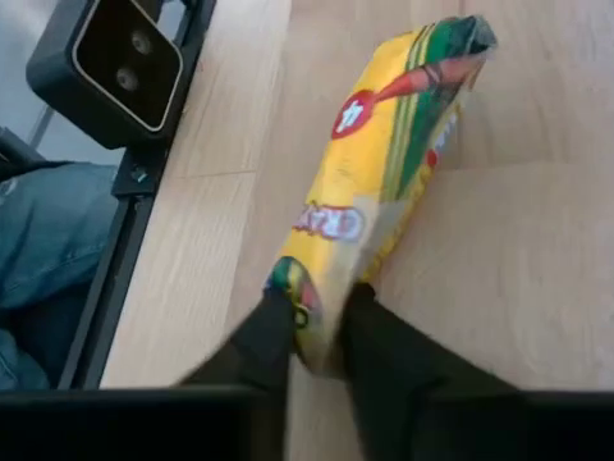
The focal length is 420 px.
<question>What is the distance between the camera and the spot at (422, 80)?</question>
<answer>94 millimetres.</answer>
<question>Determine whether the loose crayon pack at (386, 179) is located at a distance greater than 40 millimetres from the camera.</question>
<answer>Yes.</answer>
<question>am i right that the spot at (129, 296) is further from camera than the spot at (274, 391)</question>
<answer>Yes.</answer>
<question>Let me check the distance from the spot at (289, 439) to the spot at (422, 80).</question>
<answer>87 millimetres.</answer>
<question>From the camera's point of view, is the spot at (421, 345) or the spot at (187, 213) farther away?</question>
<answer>The spot at (187, 213).</answer>
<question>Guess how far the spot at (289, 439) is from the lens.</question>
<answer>95 millimetres.</answer>
